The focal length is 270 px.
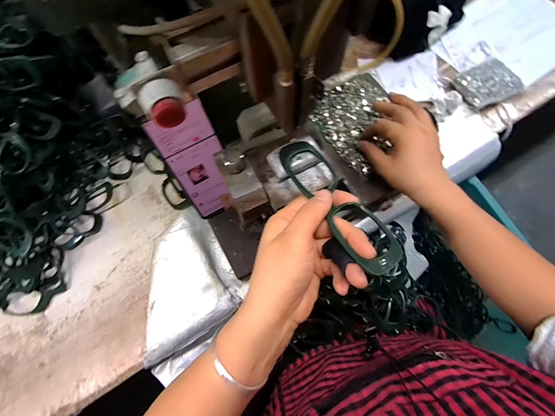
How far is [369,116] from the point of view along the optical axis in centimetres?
44.9

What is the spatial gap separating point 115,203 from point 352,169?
1.411ft

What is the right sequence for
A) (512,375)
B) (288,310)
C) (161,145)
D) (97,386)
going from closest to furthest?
(288,310) < (512,375) < (161,145) < (97,386)

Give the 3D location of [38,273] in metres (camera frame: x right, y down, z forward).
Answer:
(-0.401, 0.109, 0.442)

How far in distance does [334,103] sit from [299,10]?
337 mm

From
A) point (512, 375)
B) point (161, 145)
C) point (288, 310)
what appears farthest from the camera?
point (161, 145)

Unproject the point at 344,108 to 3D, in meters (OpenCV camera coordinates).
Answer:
(0.113, -0.168, 0.456)

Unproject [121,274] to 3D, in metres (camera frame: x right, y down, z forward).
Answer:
(-0.264, 0.112, 0.449)

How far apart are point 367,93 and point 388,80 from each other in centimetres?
19.2

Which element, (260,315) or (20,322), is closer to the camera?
(260,315)

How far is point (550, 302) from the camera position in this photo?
0.322 m

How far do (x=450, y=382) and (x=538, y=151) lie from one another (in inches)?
31.43

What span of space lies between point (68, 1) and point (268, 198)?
7.67 inches

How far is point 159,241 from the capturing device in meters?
0.444

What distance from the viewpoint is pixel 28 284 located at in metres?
0.420

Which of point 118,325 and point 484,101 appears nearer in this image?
point 118,325

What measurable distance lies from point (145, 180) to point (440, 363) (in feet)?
1.672

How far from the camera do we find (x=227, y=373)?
0.219m

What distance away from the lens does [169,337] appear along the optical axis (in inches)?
15.92

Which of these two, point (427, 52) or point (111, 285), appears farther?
point (427, 52)

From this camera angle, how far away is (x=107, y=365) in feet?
1.328

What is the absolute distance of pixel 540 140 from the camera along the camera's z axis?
69.7cm

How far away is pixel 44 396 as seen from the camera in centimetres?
39.8
